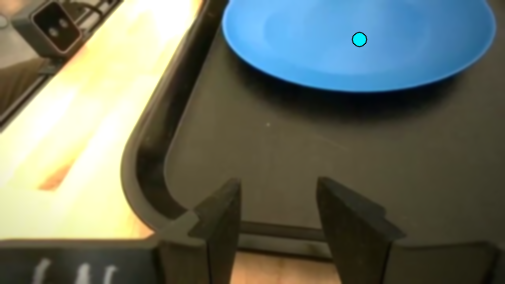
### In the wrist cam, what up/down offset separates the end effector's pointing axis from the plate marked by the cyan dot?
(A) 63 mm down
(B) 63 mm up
(B)

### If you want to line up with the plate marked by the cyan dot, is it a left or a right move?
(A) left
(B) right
(B)

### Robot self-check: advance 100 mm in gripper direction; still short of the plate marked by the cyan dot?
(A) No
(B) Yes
(B)

